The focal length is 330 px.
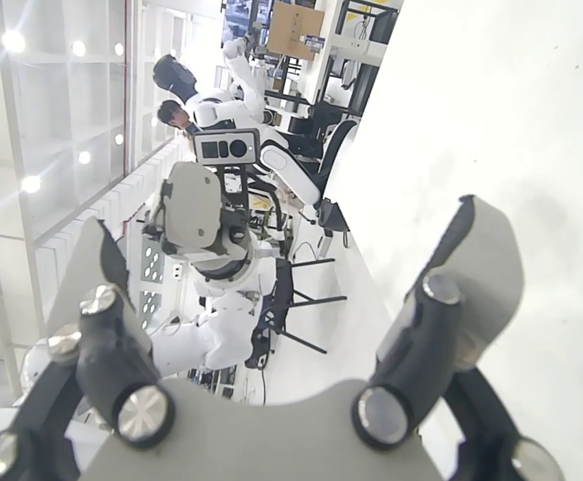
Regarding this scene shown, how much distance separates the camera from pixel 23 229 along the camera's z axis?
339.4 cm

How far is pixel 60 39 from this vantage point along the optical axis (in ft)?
11.838

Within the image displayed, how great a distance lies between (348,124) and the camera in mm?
1658

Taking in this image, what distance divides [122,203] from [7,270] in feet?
6.454

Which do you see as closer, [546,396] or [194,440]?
[194,440]

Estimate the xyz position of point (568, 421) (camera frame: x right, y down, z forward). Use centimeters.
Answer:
(15.1, 9.6, 19.0)

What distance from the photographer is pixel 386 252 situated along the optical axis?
41.9cm

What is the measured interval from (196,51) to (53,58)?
2.280 metres

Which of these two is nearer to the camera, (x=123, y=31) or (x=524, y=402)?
(x=524, y=402)

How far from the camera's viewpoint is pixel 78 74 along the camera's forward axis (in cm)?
408.0

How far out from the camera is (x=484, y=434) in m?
0.078

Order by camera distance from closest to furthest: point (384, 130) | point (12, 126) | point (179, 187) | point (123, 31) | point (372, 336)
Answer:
point (179, 187) < point (384, 130) < point (372, 336) < point (12, 126) < point (123, 31)

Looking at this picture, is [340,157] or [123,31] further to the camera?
[123,31]

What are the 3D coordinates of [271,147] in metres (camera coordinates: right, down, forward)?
(-0.104, -0.574, 1.802)

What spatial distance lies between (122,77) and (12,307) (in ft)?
12.956

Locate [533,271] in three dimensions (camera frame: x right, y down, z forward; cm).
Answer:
(16.0, 1.8, 21.8)

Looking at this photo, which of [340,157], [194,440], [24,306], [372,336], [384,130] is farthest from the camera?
[24,306]

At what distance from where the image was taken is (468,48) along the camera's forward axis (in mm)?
306

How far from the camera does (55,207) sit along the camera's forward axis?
421.4cm

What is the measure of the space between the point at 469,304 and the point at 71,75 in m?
5.618

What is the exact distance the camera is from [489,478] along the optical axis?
71mm

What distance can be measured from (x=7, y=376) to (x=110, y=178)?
3.187 meters

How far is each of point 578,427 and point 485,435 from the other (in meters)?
0.162
